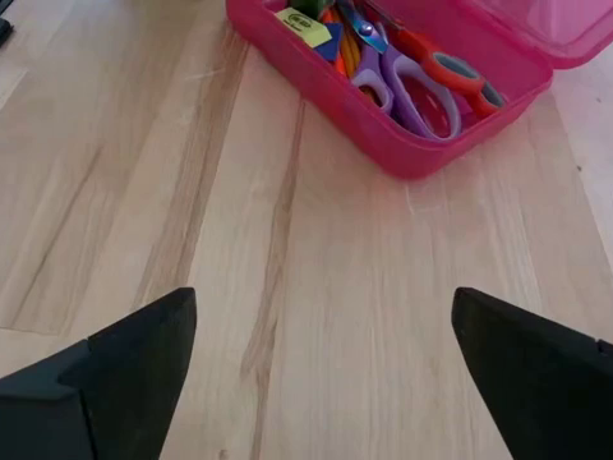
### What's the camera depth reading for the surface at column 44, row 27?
The depth is 0.288 m.

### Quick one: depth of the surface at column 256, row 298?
I'd estimate 0.205 m.

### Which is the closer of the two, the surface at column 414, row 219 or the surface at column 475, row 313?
That would be the surface at column 475, row 313.

